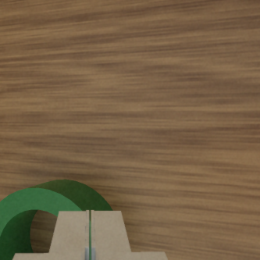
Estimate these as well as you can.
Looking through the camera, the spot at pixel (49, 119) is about 293 mm away.
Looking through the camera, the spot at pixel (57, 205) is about 238 mm away.
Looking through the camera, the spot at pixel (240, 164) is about 251 mm away.
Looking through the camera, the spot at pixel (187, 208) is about 261 mm away.
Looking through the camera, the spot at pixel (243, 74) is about 251 mm away.
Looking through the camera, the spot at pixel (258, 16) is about 249 mm away.
